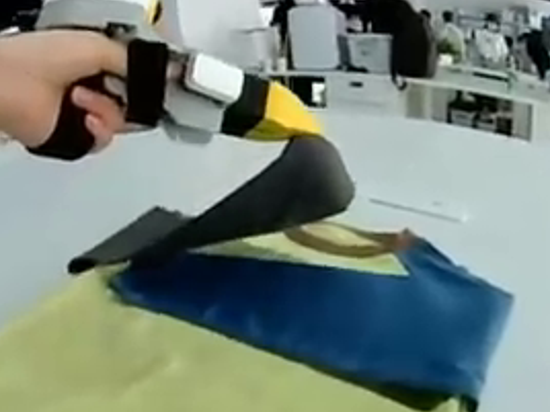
> What's the spatial distance between point (214, 72) and point (222, 128) (cm)? Return JSON.
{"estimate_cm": 4.3}
> What's the depth of point (214, 72) in this frame (cm)? Return JSON.
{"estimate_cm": 22.8}
> depth from camera for point (222, 128)
(Unit: cm) Return JSON.
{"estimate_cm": 26.3}
> Camera-to-point (413, 187) range (cm)? Return JSON.
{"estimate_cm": 56.7}
> Given 10 cm, is point (107, 396) nearer the camera than that? Return JSON.
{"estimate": false}
> Estimate depth: point (214, 197). (Unit: cm) Return JSON.
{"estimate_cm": 54.7}
> Where along the depth axis is point (370, 185), counting from the camera (cm)? Return JSON.
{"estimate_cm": 57.3}
